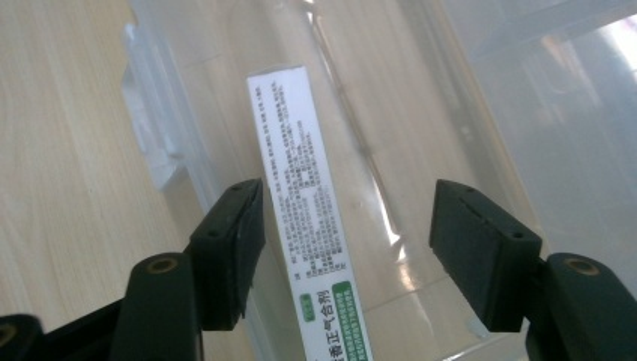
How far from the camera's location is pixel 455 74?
254mm

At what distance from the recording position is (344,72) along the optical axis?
0.25 m

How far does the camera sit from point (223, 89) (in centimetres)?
24.4

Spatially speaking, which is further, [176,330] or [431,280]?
[431,280]

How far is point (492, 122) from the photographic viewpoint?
9.92 inches

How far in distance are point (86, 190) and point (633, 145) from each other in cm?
41.7

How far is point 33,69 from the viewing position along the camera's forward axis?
239 mm

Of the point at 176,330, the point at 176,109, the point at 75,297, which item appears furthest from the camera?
the point at 75,297

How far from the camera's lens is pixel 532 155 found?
0.25 metres

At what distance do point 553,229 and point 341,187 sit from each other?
16.5 cm

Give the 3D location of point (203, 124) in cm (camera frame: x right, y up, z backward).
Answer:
(-8.4, 4.1, -24.1)

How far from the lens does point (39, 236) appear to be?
228 millimetres

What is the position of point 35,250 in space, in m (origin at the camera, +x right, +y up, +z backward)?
(-0.198, -0.049, -0.227)

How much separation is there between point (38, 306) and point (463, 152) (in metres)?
0.32

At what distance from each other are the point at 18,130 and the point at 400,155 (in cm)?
27.9

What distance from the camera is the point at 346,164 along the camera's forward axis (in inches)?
9.58

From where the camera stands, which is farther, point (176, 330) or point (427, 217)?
point (427, 217)

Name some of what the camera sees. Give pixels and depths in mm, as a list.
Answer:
- box [304,218]: 141 mm
